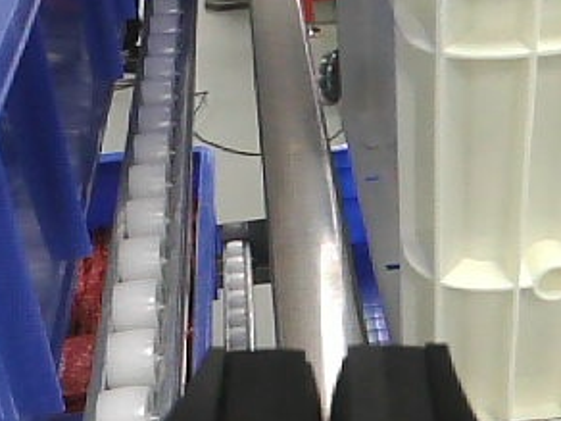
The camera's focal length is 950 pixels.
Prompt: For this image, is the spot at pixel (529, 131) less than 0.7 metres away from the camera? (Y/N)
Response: Y

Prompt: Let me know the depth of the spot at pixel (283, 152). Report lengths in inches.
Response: 19.6 inches

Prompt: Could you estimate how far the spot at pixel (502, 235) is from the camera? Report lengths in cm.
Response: 30.5 centimetres

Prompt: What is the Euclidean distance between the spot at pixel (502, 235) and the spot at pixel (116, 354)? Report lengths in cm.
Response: 15.9 centimetres

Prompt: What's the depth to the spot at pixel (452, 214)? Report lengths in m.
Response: 0.300 metres

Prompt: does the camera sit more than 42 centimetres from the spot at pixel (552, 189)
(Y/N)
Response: N

